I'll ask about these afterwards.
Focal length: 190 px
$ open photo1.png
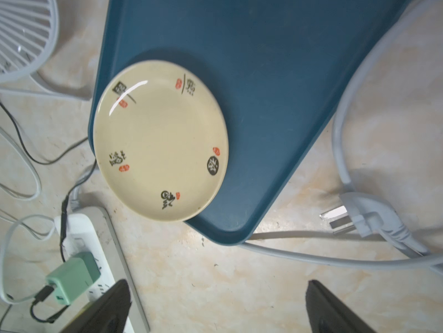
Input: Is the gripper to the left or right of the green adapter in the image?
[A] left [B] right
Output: [B] right
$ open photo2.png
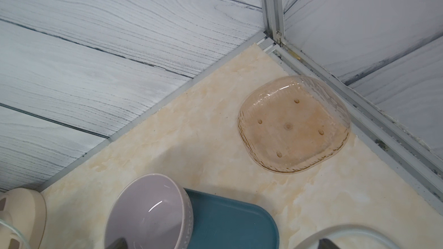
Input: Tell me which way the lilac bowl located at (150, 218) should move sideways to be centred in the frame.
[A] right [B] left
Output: [A] right
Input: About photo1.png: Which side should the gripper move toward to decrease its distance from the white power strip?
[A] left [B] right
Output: [A] left
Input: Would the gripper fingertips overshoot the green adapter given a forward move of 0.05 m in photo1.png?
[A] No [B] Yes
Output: [A] No
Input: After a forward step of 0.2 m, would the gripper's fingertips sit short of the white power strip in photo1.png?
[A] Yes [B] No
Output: [B] No
